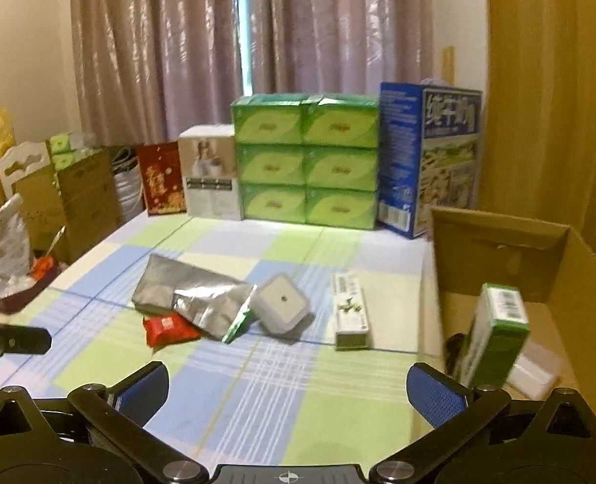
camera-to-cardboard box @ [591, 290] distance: 312 millimeters
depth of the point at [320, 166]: 633 millimeters
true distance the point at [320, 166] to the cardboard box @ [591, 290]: 471 millimeters
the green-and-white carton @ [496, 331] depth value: 212 millimeters
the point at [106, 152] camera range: 1345 millimeters
